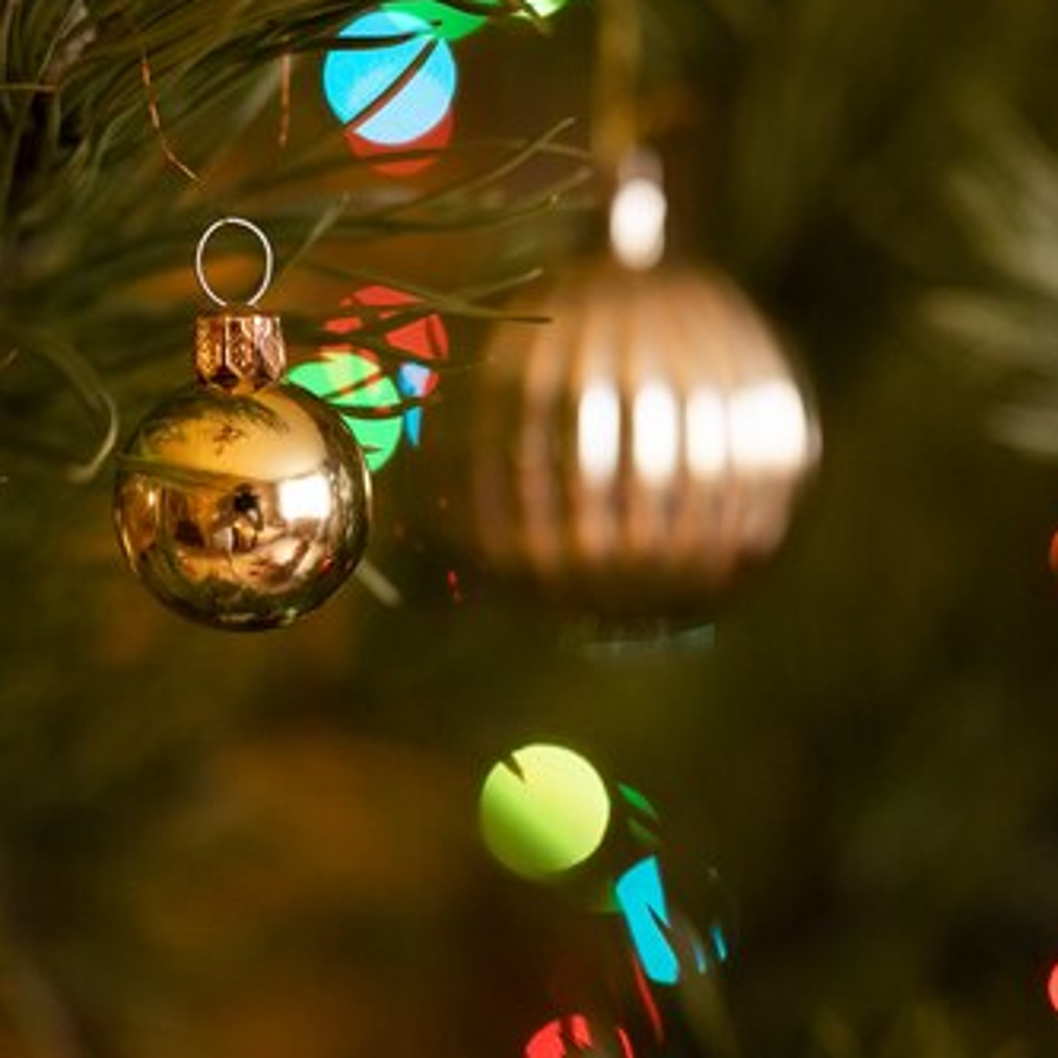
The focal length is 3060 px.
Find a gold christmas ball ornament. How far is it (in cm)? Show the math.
Pixel: (637, 433)
Opposite edges: (614, 630), (652, 173)
Apparent size = sqrt((652 - 614)**2 + (630 - 173)**2) = 459 px
Actual size ~ 5.6 cm
Depth = focal length * actual size / apparent size = 3060 * 5.6 / 459 = 37.3 cm
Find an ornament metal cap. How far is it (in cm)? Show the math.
Pixel: (239, 325)
Opposite edges: (230, 220), (243, 392)
Apparent size = sqrt((243 - 230)**2 + (392 - 220)**2) = 172 px
Actual size ~ 1.7 cm
Depth = focal length * actual size / apparent size = 3060 * 1.7 / 172 = 30.2 cm
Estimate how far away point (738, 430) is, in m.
0.366
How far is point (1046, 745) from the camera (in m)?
0.422
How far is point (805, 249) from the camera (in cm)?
42.7
